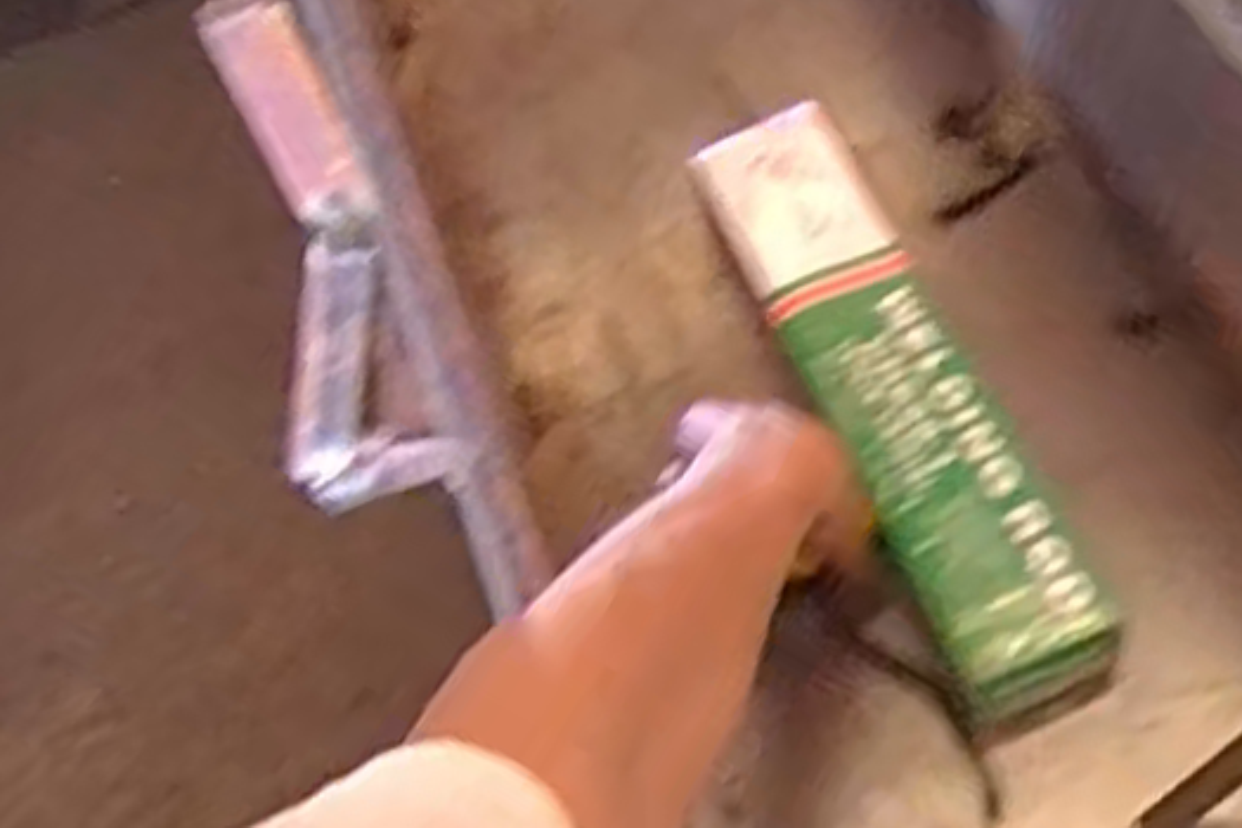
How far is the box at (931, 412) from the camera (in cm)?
81.2
